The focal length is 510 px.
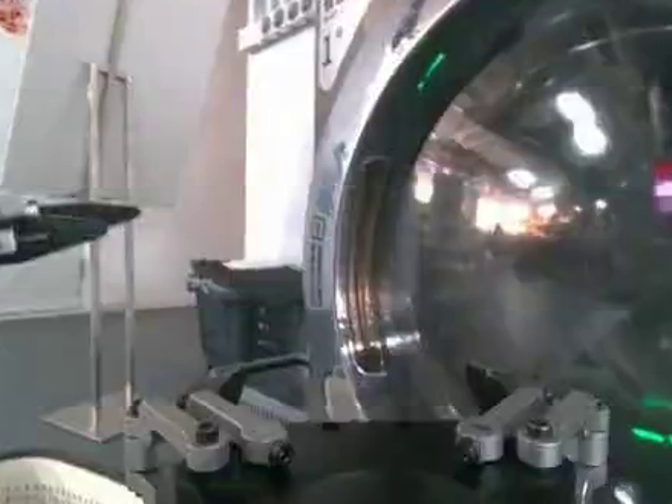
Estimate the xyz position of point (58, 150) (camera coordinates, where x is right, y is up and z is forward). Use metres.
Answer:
(-0.746, 0.271, 1.356)

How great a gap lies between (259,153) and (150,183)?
609mm

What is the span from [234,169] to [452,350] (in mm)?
3178

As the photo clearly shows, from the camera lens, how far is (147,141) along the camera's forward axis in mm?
1553

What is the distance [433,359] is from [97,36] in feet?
4.316

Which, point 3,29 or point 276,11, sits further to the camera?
point 3,29

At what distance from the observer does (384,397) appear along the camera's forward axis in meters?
0.449

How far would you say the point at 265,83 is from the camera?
203.6 centimetres

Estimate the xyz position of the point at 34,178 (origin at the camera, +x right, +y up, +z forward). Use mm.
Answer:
(-796, 193, 1326)

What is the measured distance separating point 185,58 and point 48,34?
1.356ft

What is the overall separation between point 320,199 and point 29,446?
1263 millimetres

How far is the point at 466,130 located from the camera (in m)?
0.455

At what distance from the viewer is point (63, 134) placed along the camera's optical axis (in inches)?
53.11

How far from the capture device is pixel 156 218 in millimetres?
3217

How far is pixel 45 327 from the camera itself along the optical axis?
9.116ft

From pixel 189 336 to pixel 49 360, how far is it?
65.7cm

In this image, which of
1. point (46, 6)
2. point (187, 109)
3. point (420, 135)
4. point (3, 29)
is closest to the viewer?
point (420, 135)

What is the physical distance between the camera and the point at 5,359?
212.0 centimetres

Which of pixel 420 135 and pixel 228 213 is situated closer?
pixel 420 135

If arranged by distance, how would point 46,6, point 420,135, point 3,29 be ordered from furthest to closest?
point 3,29 > point 46,6 > point 420,135

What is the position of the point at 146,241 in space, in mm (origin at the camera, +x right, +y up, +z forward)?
(-1198, 67, 3189)

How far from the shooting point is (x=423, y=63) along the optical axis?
0.405 m

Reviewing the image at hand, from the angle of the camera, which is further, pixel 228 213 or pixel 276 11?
pixel 228 213
